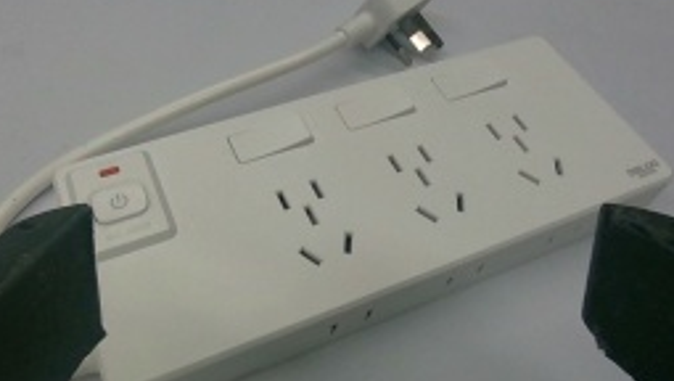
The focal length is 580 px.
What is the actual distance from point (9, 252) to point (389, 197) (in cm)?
14.3

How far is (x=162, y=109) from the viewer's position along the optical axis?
0.23m

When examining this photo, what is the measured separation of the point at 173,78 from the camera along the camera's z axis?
0.842ft

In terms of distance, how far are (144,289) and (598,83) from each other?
23.1 centimetres

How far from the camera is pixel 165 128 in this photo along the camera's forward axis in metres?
0.24

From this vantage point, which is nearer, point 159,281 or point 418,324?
point 159,281

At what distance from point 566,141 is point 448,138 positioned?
0.05 m

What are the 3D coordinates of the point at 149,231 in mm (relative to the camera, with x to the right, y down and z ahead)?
(-60, 13, 178)

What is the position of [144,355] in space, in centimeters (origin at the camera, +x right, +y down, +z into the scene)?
(-5.5, 4.7, 15.8)

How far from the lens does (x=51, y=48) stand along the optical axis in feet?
0.85

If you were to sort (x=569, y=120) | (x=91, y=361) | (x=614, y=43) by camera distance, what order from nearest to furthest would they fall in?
(x=91, y=361) < (x=569, y=120) < (x=614, y=43)

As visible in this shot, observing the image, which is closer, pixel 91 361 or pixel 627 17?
pixel 91 361

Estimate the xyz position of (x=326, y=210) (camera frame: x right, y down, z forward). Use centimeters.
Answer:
(-0.4, 0.7, 19.5)

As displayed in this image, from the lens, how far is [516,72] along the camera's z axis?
24.6cm

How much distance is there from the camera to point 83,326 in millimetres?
84

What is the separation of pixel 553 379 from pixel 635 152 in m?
0.09

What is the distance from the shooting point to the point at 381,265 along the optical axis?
0.19 m

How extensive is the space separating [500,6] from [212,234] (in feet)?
0.70

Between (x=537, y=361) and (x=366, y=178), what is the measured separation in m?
0.09

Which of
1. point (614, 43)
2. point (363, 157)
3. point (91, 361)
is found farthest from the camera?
point (614, 43)

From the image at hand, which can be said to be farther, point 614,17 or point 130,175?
point 614,17

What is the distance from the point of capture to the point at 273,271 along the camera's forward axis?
180 mm

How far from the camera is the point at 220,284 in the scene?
0.17 meters
